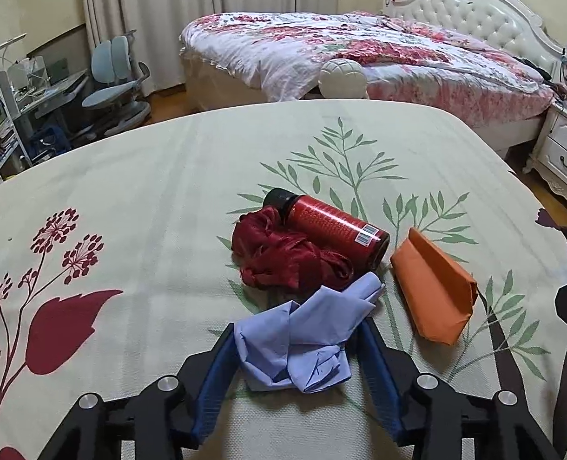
<question>How much distance separates the camera from the surface at (119, 195)?</question>
<answer>0.209 metres</answer>
<question>How much is the distance from the surface at (119, 195) to the surface at (243, 94)?</question>
<answer>0.664 metres</answer>
<question>What is the Euclidean distance between the surface at (421, 154) and the surface at (344, 150)?</question>
<answer>0.072 metres</answer>
